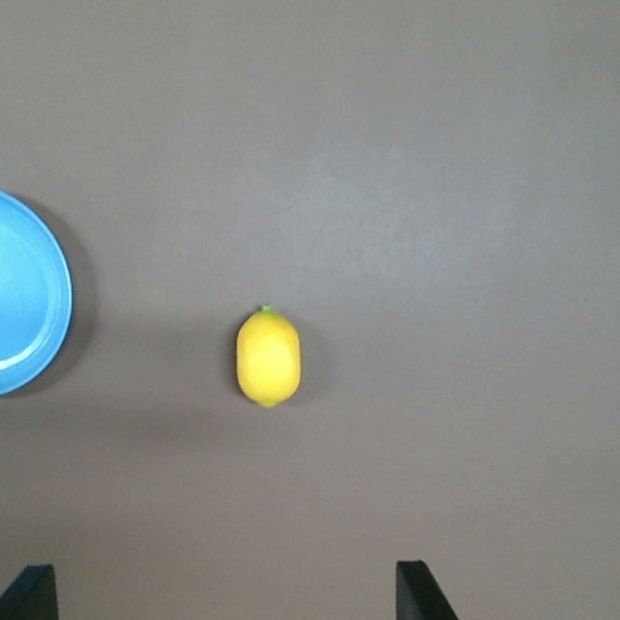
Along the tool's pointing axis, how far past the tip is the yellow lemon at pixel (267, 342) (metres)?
Approximately 0.346 metres.
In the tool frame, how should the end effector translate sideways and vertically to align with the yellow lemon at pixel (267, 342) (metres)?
0.016 metres to the right, 0.036 metres up.
